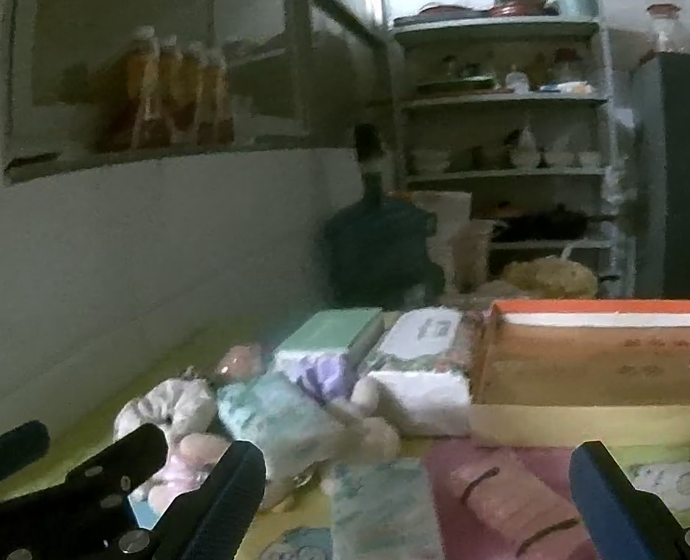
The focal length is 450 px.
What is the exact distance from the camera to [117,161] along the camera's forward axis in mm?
518

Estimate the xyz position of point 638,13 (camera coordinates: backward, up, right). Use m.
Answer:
(-1.755, 1.509, 1.476)

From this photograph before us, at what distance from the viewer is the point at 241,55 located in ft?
3.16

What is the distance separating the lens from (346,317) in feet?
1.31

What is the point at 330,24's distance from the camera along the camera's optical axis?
1.59 metres

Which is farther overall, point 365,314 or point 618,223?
point 618,223

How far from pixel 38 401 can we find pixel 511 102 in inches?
82.76

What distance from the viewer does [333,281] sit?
1.22 m

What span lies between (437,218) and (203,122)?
94.0 centimetres

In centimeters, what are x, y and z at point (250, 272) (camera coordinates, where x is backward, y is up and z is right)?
(-83.2, 1.6, -17.5)

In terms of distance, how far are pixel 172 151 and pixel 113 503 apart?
610 mm

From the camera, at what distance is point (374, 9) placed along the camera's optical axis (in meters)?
2.17

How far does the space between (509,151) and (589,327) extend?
172.1 cm

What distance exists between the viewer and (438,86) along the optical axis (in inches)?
76.32

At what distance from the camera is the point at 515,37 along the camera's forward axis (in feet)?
6.36

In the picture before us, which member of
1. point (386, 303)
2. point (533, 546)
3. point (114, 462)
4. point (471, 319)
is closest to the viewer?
point (114, 462)

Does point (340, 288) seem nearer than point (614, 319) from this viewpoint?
No

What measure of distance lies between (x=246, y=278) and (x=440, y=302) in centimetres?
55.2

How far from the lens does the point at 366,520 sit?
0.21 meters

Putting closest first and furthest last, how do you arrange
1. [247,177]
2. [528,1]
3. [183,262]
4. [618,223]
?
1. [183,262]
2. [247,177]
3. [528,1]
4. [618,223]

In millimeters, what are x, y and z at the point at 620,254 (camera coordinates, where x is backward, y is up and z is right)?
(-2007, 158, 1387)

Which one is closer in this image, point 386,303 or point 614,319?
point 614,319

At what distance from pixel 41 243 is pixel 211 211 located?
339mm
